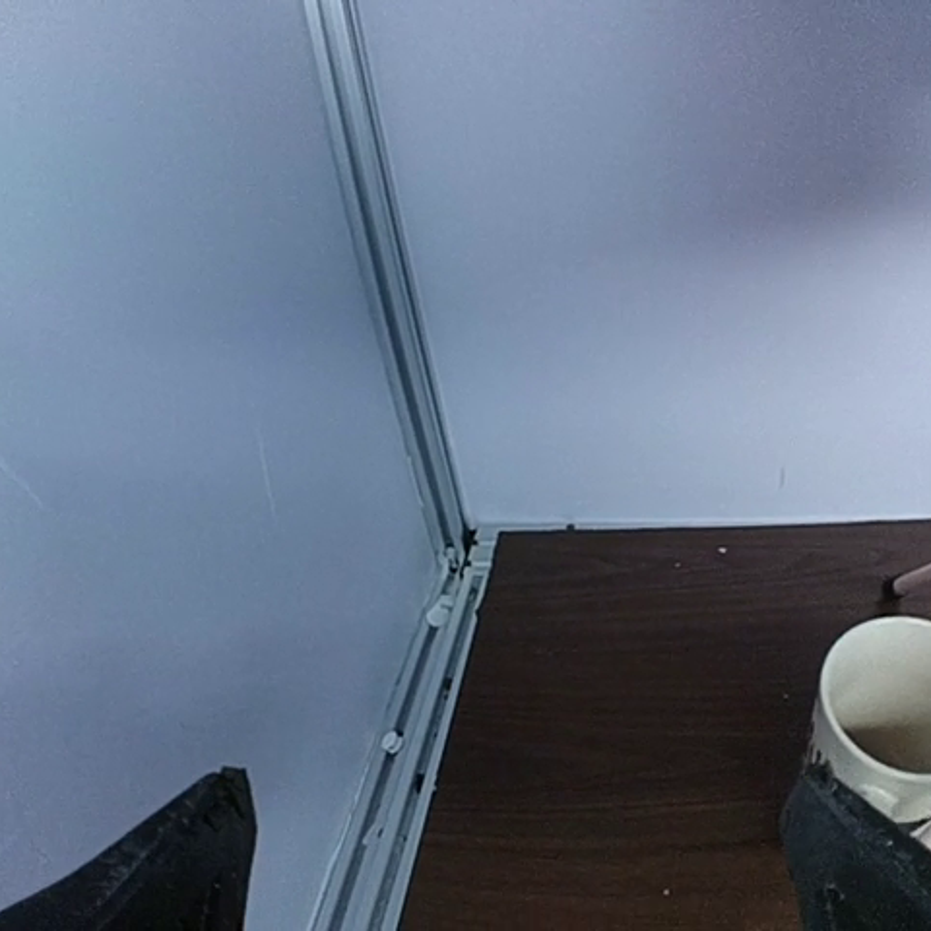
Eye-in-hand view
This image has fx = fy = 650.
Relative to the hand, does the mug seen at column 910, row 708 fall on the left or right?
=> right
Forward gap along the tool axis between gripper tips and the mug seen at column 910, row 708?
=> 15.1 cm
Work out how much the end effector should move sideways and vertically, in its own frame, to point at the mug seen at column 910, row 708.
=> right by 20.7 cm, then down by 14.2 cm
